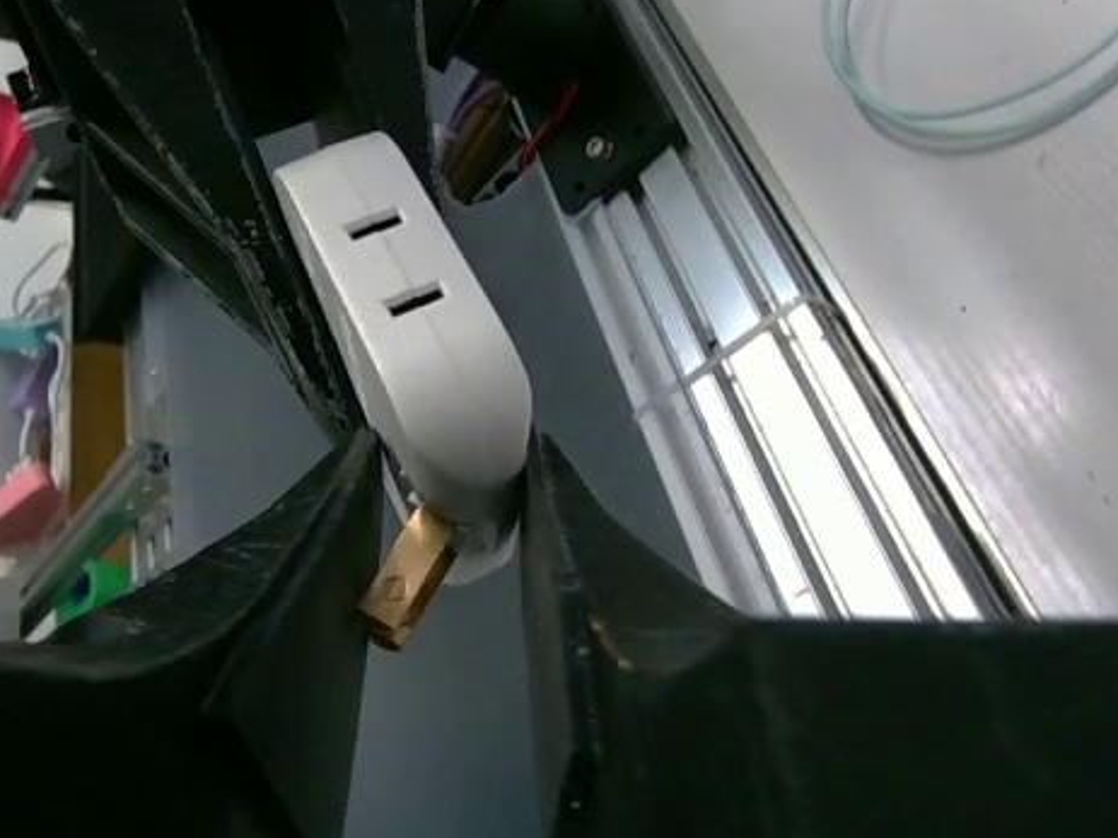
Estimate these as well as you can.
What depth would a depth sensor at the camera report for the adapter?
Estimated at 115 millimeters.
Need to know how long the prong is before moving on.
About 19 millimeters.
